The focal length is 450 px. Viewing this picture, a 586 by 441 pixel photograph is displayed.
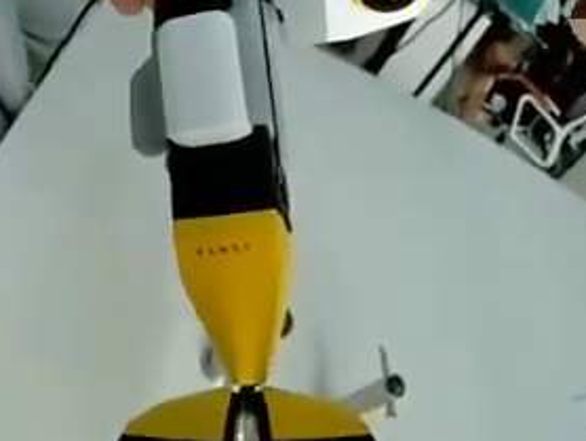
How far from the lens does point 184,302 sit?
0.249m

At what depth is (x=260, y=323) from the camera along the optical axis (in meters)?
0.102

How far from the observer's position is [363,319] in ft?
1.021

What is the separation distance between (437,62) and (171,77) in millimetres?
2188

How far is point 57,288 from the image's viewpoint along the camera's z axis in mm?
213

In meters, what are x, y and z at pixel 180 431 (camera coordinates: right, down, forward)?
(-0.022, 0.045, 0.085)

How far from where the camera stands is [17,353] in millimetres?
181

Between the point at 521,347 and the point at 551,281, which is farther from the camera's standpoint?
the point at 551,281

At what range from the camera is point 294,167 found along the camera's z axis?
37.7 cm

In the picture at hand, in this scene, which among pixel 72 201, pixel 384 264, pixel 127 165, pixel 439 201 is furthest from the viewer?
pixel 439 201

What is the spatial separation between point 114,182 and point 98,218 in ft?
0.106

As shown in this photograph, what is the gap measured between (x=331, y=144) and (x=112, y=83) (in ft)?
0.696

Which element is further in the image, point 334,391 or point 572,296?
point 572,296

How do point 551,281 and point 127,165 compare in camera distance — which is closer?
point 127,165

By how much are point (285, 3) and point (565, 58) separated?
2301 millimetres

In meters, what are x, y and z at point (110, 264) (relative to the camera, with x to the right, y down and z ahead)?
(-0.102, 0.026, 0.239)

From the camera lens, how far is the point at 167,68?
0.096 meters

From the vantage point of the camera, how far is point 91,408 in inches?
7.33

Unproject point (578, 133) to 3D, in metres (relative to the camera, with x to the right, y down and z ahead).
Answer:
(2.312, -0.631, 3.013)

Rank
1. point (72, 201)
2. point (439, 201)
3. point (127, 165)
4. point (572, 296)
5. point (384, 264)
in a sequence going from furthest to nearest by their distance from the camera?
point (572, 296) > point (439, 201) > point (384, 264) > point (127, 165) > point (72, 201)

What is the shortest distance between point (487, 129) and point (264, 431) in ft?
7.893

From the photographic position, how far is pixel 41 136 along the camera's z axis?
0.266m

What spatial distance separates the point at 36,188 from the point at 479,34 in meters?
2.239
